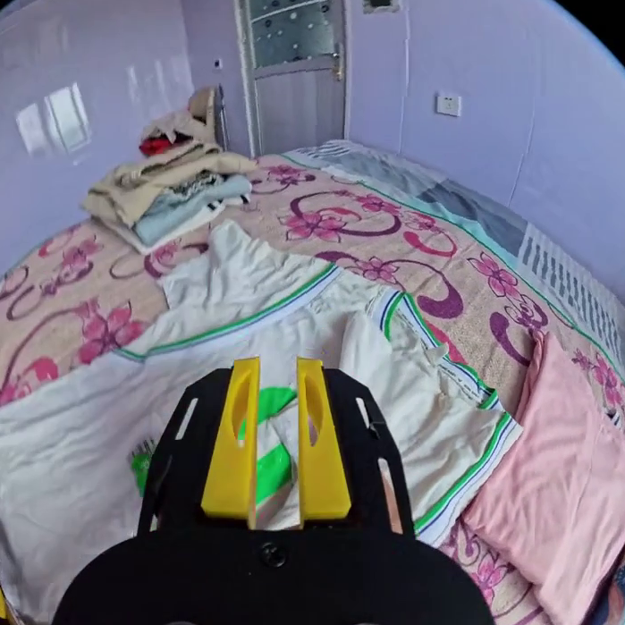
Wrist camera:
Pixel column 354, row 195 vs pixel column 366, row 267: is the first one nearer the camera? Reply YES or NO.
Answer:
NO
Where along the depth axis is pixel column 182, row 187, counting from the camera?
Answer:
0.422 m.
Tell me the distance between pixel column 443, row 367 and pixel column 354, row 195.
Answer:
My estimate is 0.518 m.
From the camera, how far is pixel column 200, row 238?
Answer:
0.465 m from the camera.
How far does pixel column 91, row 544 lie from the point of view of this shot?
Answer:
I'd estimate 0.104 m.
How far is pixel column 366, row 267 to pixel column 200, row 238?
Answer:
0.317 m or so.
what is distance of pixel column 443, row 367 to the camera
Answer:
0.279 m.
